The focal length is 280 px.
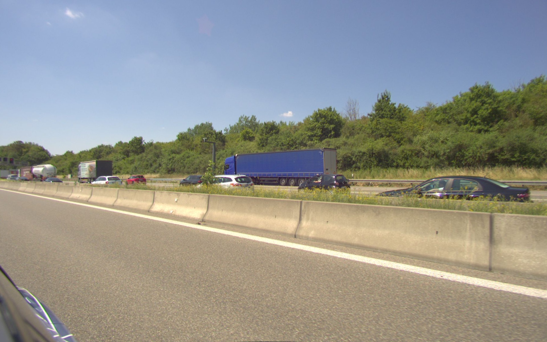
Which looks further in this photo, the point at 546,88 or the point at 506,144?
the point at 546,88

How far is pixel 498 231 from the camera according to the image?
14.0 ft

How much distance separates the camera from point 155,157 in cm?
7480

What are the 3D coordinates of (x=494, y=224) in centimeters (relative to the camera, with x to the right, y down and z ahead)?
(332, 78, 420)

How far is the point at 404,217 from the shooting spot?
16.5ft

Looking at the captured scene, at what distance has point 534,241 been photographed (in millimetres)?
3953

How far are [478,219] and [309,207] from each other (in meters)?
3.06

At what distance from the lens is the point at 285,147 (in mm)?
48450

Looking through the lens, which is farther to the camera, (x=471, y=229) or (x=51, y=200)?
(x=51, y=200)

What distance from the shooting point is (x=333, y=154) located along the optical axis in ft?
99.7

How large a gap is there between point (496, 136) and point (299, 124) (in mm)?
37768

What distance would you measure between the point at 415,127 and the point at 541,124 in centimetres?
1248

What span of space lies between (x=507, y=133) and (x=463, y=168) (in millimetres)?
5754

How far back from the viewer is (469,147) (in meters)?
29.4

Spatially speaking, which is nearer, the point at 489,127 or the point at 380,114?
the point at 489,127

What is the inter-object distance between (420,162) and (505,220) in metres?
32.7

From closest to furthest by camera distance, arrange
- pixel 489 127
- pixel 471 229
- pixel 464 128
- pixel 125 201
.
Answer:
pixel 471 229 < pixel 125 201 < pixel 489 127 < pixel 464 128

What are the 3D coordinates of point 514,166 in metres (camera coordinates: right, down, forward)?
(24.07, -0.39, 27.93)

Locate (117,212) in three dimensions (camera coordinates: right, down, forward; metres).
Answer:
(-6.10, 1.64, 11.39)

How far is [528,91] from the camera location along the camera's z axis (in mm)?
35272

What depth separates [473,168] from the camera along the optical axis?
1186 inches

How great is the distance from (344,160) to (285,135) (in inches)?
654

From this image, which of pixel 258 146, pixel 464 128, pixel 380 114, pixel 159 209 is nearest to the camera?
pixel 159 209
